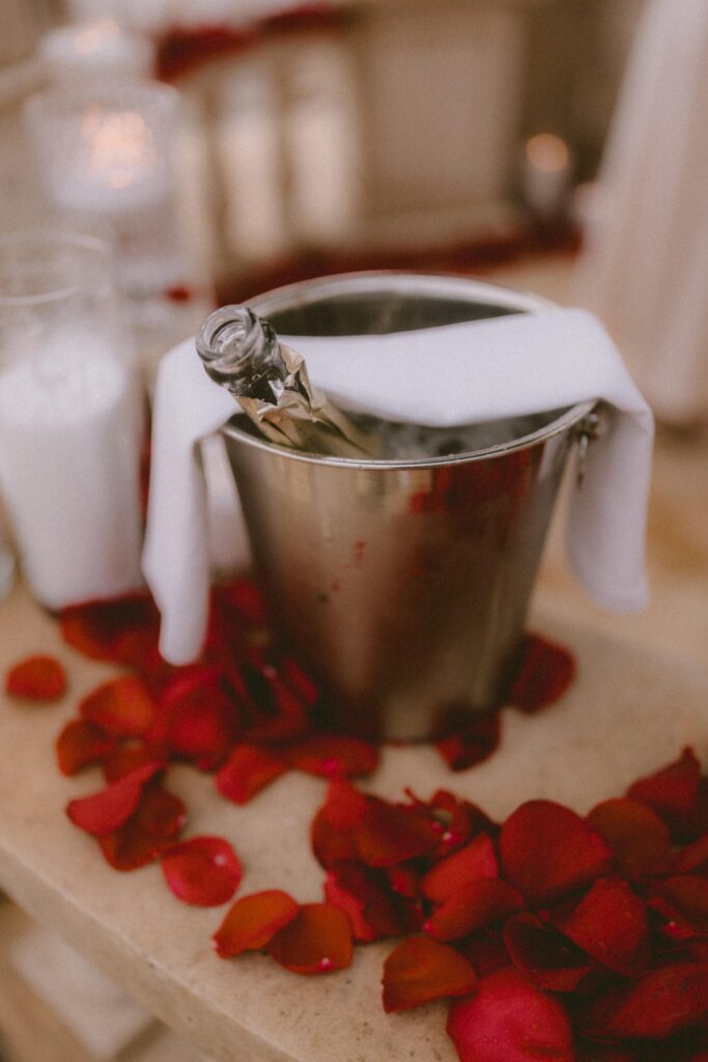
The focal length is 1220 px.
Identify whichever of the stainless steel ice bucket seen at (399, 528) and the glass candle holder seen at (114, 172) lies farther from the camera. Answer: My answer is the glass candle holder.
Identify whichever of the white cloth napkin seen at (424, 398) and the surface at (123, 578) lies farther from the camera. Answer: My answer is the surface at (123, 578).
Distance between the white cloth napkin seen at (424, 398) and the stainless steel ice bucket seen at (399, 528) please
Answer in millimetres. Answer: Best guess: 66 mm.
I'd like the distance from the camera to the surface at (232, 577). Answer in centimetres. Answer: The depth is 83.6 cm.
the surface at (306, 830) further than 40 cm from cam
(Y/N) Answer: Y
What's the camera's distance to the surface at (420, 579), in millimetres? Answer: It's 634 mm away.
